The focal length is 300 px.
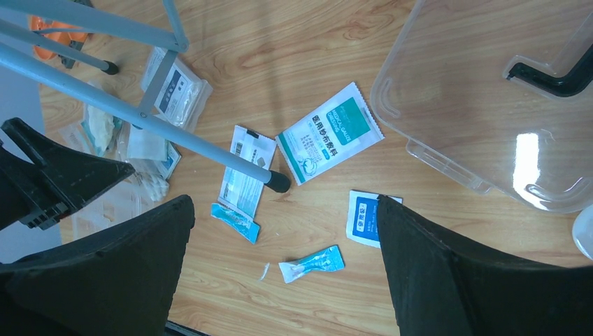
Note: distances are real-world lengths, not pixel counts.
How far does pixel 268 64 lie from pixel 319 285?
0.803 feet

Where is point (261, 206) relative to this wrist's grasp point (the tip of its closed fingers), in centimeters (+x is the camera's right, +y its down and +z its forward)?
(-3.1, 2.9, 20.2)

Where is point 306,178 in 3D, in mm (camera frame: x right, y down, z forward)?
(14, 12, 314)

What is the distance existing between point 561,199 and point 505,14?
13.9 cm

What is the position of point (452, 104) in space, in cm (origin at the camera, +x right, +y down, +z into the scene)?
(12.8, -4.9, 24.0)

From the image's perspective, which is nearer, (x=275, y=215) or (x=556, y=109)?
(x=556, y=109)

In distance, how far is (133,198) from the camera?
47.3 cm

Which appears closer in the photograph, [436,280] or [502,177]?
[436,280]

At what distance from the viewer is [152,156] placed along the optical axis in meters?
0.437

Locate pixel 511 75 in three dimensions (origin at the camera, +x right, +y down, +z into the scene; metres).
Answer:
(0.148, -0.061, 0.202)

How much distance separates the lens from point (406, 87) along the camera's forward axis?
0.256m

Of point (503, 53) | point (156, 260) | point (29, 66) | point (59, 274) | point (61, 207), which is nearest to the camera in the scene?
point (59, 274)

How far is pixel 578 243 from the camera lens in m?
0.205

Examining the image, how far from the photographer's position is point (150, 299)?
0.106 metres

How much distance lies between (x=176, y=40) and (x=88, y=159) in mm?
160

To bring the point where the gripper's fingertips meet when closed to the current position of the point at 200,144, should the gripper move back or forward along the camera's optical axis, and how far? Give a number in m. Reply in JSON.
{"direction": "forward", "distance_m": 0.112}

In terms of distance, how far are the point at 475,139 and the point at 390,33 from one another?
0.371 feet

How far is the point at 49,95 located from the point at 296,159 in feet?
1.943

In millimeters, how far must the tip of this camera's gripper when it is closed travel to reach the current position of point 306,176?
166

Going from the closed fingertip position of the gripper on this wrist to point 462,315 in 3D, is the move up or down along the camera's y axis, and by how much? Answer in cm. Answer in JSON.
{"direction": "down", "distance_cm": 1.7}

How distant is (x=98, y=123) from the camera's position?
471 millimetres

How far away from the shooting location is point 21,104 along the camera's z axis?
0.653 metres

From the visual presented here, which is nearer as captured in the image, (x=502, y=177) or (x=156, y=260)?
(x=156, y=260)

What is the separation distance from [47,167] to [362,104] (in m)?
0.305

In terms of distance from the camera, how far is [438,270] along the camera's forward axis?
0.082m

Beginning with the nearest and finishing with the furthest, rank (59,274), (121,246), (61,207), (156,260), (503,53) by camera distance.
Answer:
(59,274) < (121,246) < (156,260) < (503,53) < (61,207)

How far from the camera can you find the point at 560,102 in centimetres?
20.6
